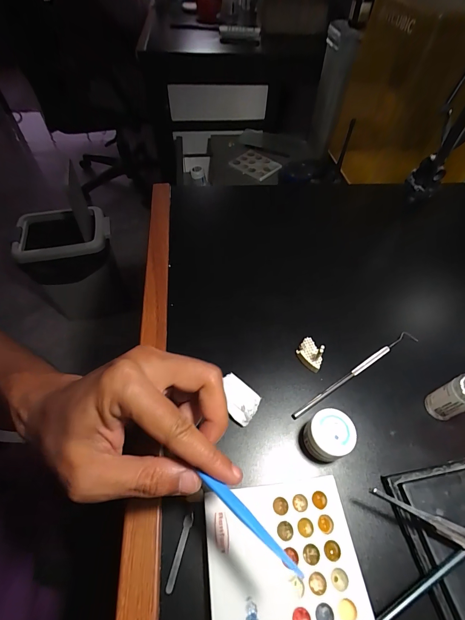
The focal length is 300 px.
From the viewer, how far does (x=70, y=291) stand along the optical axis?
126.1 cm

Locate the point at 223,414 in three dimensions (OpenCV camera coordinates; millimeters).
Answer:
(-6, 67, 191)

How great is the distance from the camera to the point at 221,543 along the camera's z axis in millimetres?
190

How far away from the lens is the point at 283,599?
17.7cm

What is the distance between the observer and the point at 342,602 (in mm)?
177

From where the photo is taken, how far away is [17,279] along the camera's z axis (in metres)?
1.26

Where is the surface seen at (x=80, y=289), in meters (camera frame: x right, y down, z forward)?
(-0.632, -0.086, 1.258)

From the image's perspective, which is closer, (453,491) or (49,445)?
(49,445)

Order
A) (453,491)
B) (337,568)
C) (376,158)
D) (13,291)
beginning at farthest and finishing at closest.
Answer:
(13,291)
(376,158)
(453,491)
(337,568)

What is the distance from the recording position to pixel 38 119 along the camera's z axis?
6.645ft

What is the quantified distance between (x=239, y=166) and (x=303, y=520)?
806 mm

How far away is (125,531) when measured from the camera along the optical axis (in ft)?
0.65

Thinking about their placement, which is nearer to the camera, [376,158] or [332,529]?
[332,529]

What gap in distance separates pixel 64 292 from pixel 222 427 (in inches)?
50.54

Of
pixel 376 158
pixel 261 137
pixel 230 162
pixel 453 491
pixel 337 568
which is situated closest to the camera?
pixel 337 568

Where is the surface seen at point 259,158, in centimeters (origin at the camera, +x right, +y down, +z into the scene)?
(7.4, -42.3, 84.1)

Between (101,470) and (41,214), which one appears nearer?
(101,470)

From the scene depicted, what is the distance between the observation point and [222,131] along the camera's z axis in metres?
0.97

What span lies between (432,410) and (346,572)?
0.460 feet

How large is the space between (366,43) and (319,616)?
0.85 metres

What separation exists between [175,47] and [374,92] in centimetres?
47.5

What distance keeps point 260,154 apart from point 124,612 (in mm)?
915

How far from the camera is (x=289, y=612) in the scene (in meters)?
0.17
